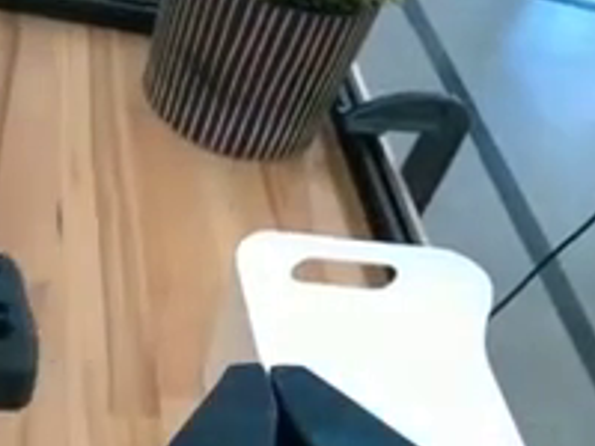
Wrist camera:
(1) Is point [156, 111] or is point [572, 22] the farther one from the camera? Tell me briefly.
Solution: The more distant is point [572, 22].
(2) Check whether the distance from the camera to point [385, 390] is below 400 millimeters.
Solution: no
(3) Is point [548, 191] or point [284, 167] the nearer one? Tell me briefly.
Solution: I'd say point [284, 167].
